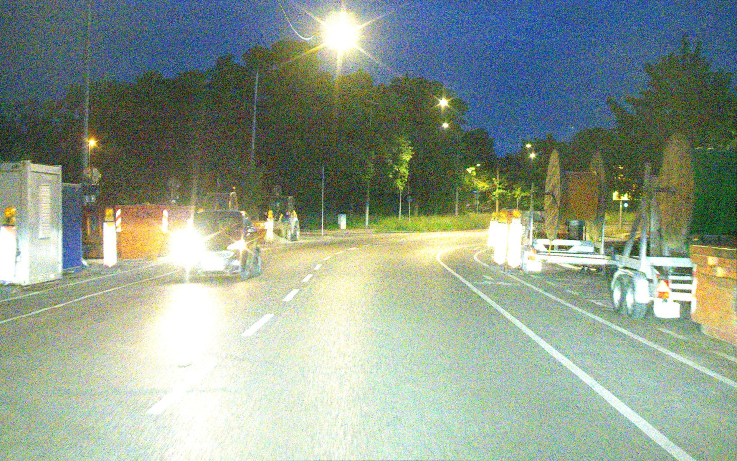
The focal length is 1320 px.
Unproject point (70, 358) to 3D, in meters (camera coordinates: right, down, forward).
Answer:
(-3.02, 1.35, 13.45)

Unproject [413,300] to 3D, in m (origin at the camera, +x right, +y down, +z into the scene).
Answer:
(0.76, 1.19, 20.91)

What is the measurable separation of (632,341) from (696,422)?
594cm

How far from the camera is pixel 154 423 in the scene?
947 centimetres

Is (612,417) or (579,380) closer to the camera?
(612,417)

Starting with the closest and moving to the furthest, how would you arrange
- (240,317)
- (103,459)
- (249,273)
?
(103,459)
(240,317)
(249,273)

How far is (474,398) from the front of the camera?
35.4ft

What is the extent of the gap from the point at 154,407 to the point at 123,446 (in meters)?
1.61

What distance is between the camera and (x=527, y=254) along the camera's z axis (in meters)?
33.3

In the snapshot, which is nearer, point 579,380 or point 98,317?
point 579,380

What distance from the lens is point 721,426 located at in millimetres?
9807

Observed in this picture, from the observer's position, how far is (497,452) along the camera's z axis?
8.52 metres

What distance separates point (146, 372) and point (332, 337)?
11.4ft

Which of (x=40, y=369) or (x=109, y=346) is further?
(x=109, y=346)

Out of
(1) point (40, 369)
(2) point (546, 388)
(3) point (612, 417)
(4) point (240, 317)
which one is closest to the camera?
(3) point (612, 417)

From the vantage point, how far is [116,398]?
10803mm

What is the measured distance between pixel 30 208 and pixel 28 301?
6.64m

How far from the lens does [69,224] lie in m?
30.2

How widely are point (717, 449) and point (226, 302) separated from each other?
1248 centimetres

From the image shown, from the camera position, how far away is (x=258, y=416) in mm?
9788

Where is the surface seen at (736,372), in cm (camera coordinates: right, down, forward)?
(370, 146, 1315)

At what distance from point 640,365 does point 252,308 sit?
7.44 metres

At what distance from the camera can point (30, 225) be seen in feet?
90.1
